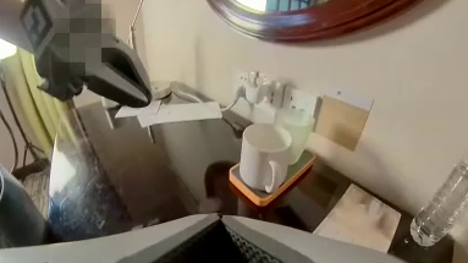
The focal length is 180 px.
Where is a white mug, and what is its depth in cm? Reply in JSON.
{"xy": [265, 142], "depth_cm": 33.7}
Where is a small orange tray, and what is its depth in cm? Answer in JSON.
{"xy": [255, 196], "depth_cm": 30.4}
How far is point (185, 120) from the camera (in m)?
0.568
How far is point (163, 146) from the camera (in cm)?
45.6
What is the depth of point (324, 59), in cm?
34.0
